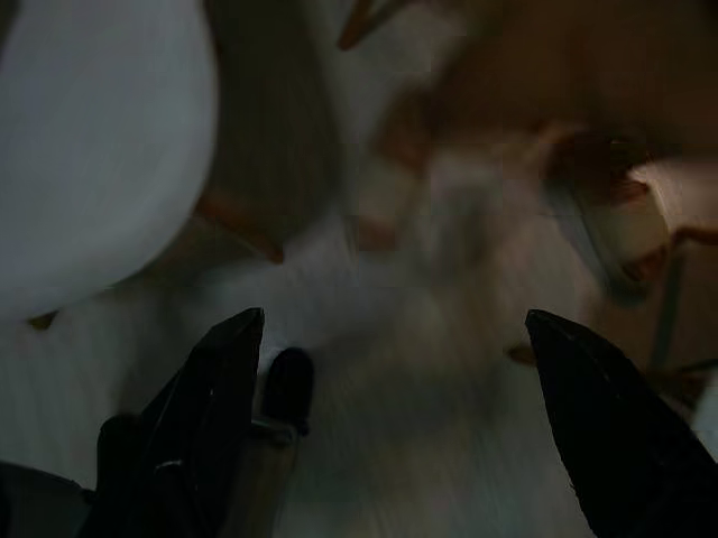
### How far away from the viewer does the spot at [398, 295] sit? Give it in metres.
0.645 metres.

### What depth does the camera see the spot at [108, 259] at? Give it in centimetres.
31.8 centimetres.

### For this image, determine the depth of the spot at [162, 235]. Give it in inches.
12.7 inches.

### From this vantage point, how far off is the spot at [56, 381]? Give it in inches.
25.5 inches.

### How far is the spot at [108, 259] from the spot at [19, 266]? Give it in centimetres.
5.3 centimetres.

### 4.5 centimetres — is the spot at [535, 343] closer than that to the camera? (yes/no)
No.

